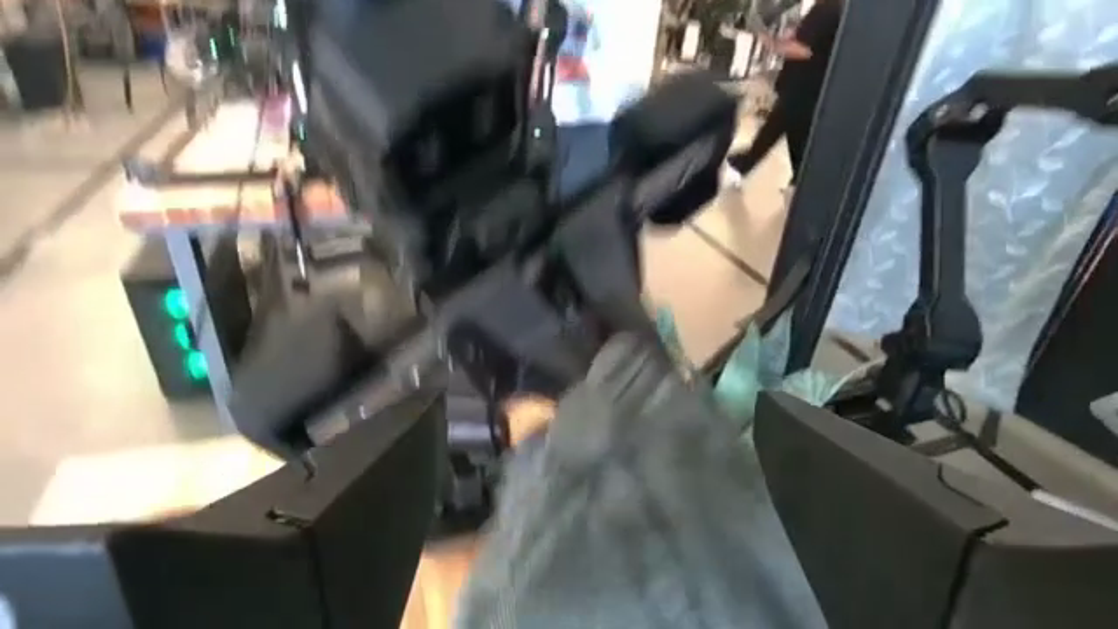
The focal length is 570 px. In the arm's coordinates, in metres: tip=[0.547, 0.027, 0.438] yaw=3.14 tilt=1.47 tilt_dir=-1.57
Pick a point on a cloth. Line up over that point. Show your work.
Cloth: at (622, 518)
Going straight down, the gripper lands at: (608, 520)
Gap right in the image ≈ 0.004 m
Gap up in the image ≈ 0.002 m
Image right, in the arm's axes = (cos(yaw), sin(yaw)) = (cos(3.14), sin(3.14)) = (-1.000, 0.002)
Image up, in the arm's axes = (-sin(yaw), cos(yaw)) = (-0.002, -1.000)
Move = gap right × image right + gap up × image up = 0.004 × (-1.000, 0.002) + 0.002 × (-0.002, -1.000) = (-0.004, -0.002) m
Target = tip + move = (0.547, 0.027) + (-0.004, -0.002) = (0.543, 0.025) m
Length of the move = √((-0.004)² + (-0.002)²) = 0.004 m
Lined up to begin with (within 0.02 m)? 0.004 < 0.02, so yes
